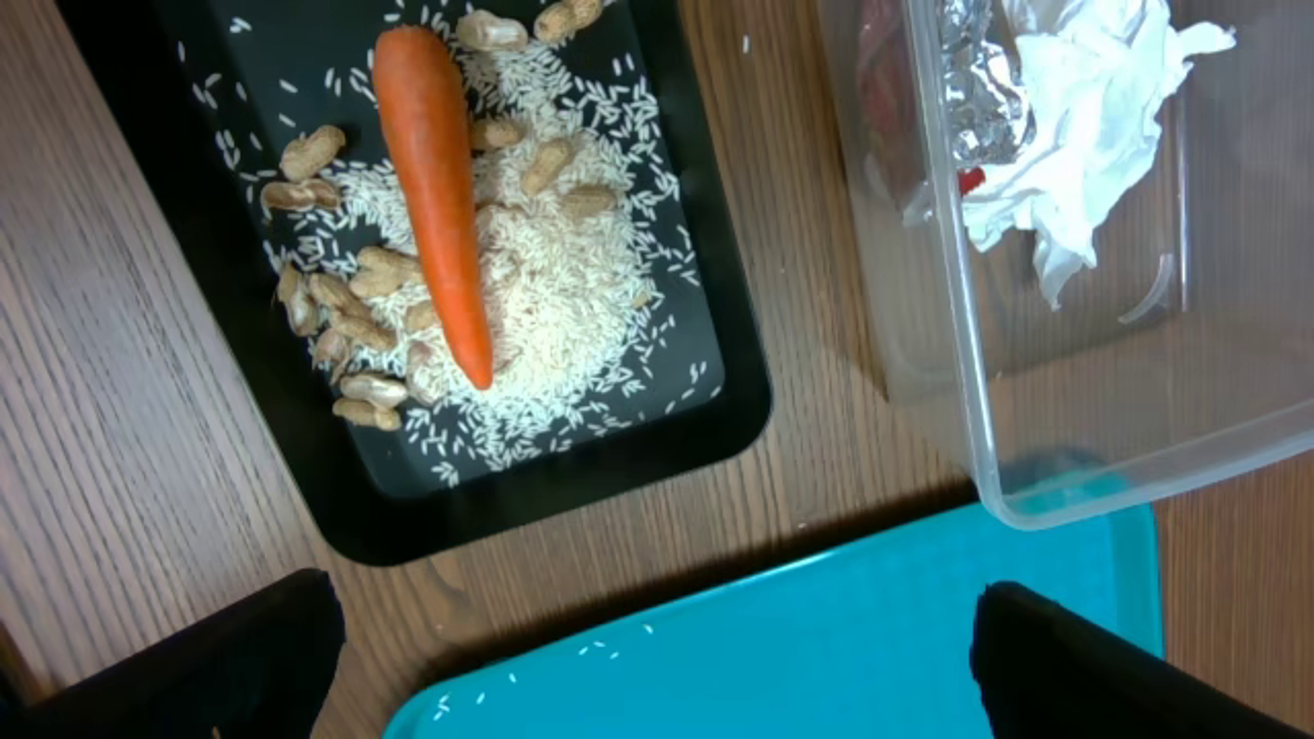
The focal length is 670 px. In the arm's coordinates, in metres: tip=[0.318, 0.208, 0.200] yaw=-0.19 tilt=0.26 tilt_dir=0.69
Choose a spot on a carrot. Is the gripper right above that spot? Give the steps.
Carrot: pixel (417, 79)
Spot straight below the gripper: (580, 332)
Offset right in the image ≈ -0.055 m
Offset up in the image ≈ 0.096 m
Image right, in the arm's axes = (cos(yaw), sin(yaw)) = (cos(-0.19), sin(-0.19)) = (0.982, -0.189)
Image up, in the arm's axes = (-sin(yaw), cos(yaw)) = (0.189, 0.982)
Move = offset right * image right + offset up * image up = -0.055 * (0.982, -0.189) + 0.096 * (0.189, 0.982) = (-0.036, 0.105) m
Goal = tip + move = (0.318, 0.208) + (-0.036, 0.105) = (0.282, 0.313) m
Length of the move = sqrt((-0.036)^2 + 0.105^2) = 0.111 m
Lined up (within 0.02 m)? 0.111 >= 0.02, so no
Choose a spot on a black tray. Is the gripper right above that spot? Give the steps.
Black tray: pixel (391, 520)
Spot straight below the gripper: (580, 332)
Offset right in the image ≈ -0.084 m
Offset up in the image ≈ -0.080 m
Image right, in the arm's axes = (cos(yaw), sin(yaw)) = (cos(-0.19), sin(-0.19)) = (0.982, -0.189)
Image up, in the arm's axes = (-sin(yaw), cos(yaw)) = (0.189, 0.982)
Move = offset right * image right + offset up * image up = -0.084 * (0.982, -0.189) + (-0.080) * (0.189, 0.982) = (-0.098, -0.063) m
Goal = tip + move = (0.318, 0.208) + (-0.098, -0.063) = (0.220, 0.145) m
Length of the move = sqrt((-0.098)^2 + (-0.063)^2) = 0.117 m
Lined up (within 0.02 m)? 0.117 >= 0.02, so no
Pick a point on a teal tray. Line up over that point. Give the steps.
Teal tray: pixel (814, 649)
Spot straight below the gripper: (580, 332)
Offset right in the image ≈ 0.120 m
Offset up in the image ≈ -0.175 m
Image right, in the arm's axes = (cos(yaw), sin(yaw)) = (cos(-0.19), sin(-0.19)) = (0.982, -0.189)
Image up, in the arm's axes = (-sin(yaw), cos(yaw)) = (0.189, 0.982)
Move = offset right * image right + offset up * image up = 0.120 * (0.982, -0.189) + (-0.175) * (0.189, 0.982) = (0.085, -0.195) m
Goal = tip + move = (0.318, 0.208) + (0.085, -0.195) = (0.403, 0.013) m
Length of the move = sqrt(0.085^2 + (-0.195)^2) = 0.213 m
Already lined up (within 0.02 m)? 0.213 >= 0.02, so no
